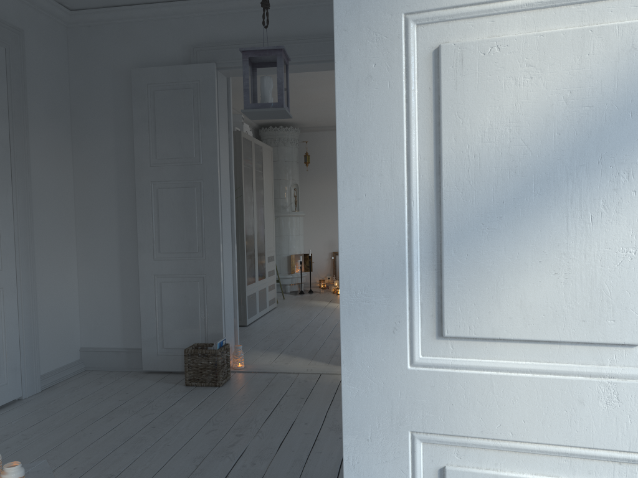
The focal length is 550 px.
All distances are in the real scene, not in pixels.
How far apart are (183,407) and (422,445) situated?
109 inches

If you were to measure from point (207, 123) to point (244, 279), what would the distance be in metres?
2.39

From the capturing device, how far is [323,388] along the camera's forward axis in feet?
12.5

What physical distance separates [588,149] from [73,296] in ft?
14.0

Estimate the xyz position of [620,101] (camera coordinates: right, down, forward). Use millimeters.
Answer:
(457, -225, 838)

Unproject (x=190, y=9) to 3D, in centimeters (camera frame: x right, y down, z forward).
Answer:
(-95, -179, 411)

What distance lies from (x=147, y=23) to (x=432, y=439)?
13.7 ft

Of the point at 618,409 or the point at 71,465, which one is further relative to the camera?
the point at 71,465

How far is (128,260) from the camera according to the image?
14.3 ft

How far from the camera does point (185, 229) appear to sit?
419cm

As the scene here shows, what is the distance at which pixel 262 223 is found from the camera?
6610mm

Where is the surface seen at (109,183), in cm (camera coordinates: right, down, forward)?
(-166, -52, 436)

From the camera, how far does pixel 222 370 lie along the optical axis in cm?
398

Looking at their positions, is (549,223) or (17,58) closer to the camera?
(549,223)

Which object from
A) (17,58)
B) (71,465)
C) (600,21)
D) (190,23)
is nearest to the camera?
(600,21)

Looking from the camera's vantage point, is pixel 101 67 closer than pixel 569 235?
No

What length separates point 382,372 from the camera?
976mm

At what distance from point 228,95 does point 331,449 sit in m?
2.92

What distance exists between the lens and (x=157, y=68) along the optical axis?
417 cm

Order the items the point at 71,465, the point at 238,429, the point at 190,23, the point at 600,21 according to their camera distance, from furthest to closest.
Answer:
the point at 190,23, the point at 238,429, the point at 71,465, the point at 600,21

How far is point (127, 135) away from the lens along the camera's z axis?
14.2 feet

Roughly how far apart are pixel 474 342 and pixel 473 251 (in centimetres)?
15

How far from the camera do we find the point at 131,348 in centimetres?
440
